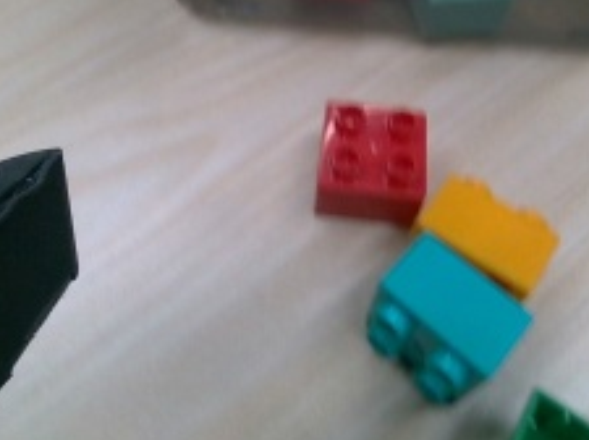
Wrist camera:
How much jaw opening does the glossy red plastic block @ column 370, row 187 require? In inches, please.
It measures about 1.2 in.
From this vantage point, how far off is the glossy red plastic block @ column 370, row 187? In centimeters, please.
The depth is 16.6 cm.
